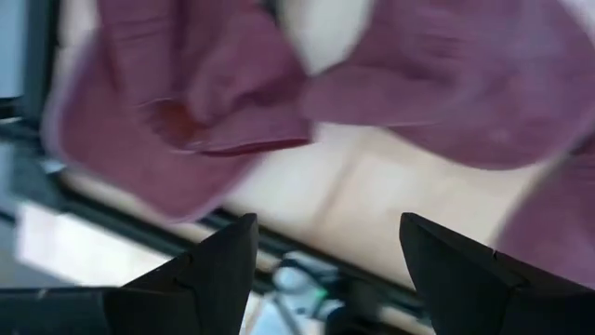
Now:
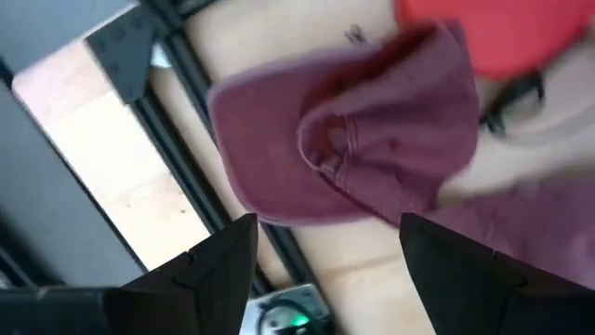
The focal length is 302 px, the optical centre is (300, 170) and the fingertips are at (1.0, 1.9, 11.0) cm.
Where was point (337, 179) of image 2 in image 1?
[209, 146]
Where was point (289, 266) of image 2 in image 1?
[266, 249]
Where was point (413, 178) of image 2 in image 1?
[268, 90]
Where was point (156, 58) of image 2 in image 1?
[48, 168]
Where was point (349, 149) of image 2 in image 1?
[199, 115]
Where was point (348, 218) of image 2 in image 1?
[243, 168]
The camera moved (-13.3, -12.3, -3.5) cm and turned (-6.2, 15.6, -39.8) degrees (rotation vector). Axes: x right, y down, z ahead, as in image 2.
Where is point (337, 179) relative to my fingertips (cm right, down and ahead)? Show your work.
Match in image 1: (209, 146)
Lens distortion: small
With the camera's turn undone = (209, 146) rotated by (6.2, -15.6, 39.8) degrees = (168, 20)
Disparity in x = 168 − 337 = -169 px
Pixels from centre = 168 − 300 = -132 px
Depth = (focal length × move right − pixels from centre × move ahead) ÷ disparity = (302 × (-13.3) − (-132) × (-3.5)) ÷ (-169) = (-4016.6 − 462) ÷ (-169) = -4478.6 ÷ (-169) = 26.5 cm
Right of the camera = (x − centre x) × depth ÷ focal length = (337 − 300) × 26.5 ÷ 302 = 3.2 cm
Down from the camera = (y − centre y) × depth ÷ focal length = (179 − 170) × 26.5 ÷ 302 = 0.8 cm
Offset = (right, down, depth) − fingertips = (3.2, 0.8, 26.5) − (1.0, 1.9, 11.0) = (2.2, -1.1, 15.5) cm
Is that point where the fingertips would close? no
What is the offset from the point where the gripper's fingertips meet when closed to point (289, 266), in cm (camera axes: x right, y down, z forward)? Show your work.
Match in image 1: (266, 249)
Lens distortion: small
With the camera's turn undone = (266, 249) rotated by (6.2, -15.6, 39.8) degrees = (150, 151)
Disparity in x = 150 − 289 = -139 px
Pixels from centre = 150 − 300 = -150 px
Depth = (focal length × move right − pixels from centre × move ahead) ÷ disparity = (302 × (-13.3) − (-150) × (-3.5)) ÷ (-139) = (-4016.6 − 525) ÷ (-139) = -4541.6 ÷ (-139) = 32.7 cm
Right of the camera = (x − centre x) × depth ÷ focal length = (289 − 300) × 32.7 ÷ 302 = -1.2 cm
Down from the camera = (y − centre y) × depth ÷ focal length = (266 − 170) × 32.7 ÷ 302 = 10.4 cm
Offset = (right, down, depth) − fingertips = (-1.2, 10.4, 32.7) − (1.0, 1.9, 11.0) = (-2.2, 8.5, 21.7) cm
Is that point where the fingertips would close? no
